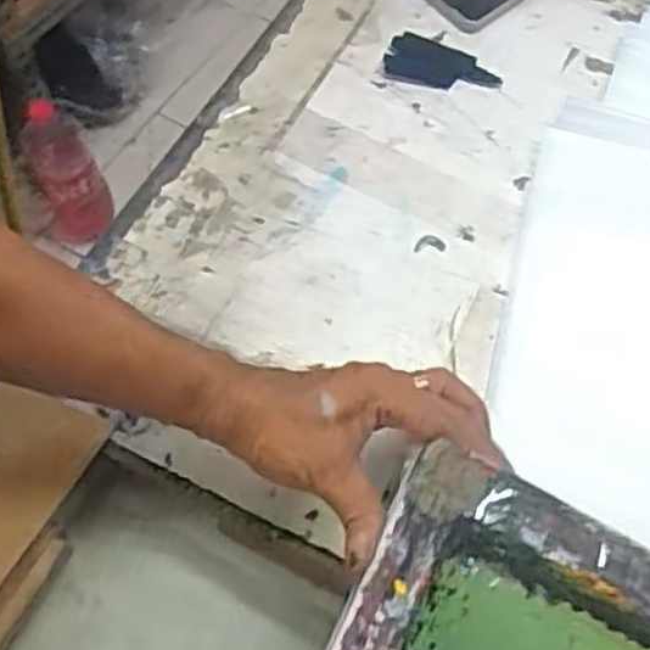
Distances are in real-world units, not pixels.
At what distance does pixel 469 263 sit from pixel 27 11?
34.50 inches

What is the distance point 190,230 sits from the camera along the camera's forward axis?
0.605 metres

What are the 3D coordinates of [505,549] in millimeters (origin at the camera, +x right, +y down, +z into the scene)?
(93, 110, 451)

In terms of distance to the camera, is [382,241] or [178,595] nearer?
[178,595]

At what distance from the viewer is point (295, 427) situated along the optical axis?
458mm

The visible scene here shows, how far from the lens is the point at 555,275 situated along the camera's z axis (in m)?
0.592

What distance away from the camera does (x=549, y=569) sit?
452 millimetres

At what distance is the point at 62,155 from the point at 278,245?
74.5 cm

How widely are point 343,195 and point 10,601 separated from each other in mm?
313

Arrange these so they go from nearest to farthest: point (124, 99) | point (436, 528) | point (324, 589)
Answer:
1. point (436, 528)
2. point (324, 589)
3. point (124, 99)

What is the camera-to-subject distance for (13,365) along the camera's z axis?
450 millimetres

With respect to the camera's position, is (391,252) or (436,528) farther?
(391,252)

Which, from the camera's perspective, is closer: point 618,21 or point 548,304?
point 548,304

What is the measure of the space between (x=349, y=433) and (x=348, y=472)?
1.9cm

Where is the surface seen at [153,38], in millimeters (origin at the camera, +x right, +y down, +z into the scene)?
(-292, -494, 1471)

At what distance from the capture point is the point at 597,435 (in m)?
0.565

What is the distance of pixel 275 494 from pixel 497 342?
0.568 feet

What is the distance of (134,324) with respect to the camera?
46.1cm

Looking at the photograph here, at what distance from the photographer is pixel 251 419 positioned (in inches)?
18.12

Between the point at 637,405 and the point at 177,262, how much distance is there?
32.0cm

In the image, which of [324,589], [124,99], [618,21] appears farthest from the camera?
[124,99]

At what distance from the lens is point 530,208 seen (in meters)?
0.612

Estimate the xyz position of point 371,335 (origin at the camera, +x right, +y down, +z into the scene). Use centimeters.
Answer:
(3.3, 0.5, 58.1)
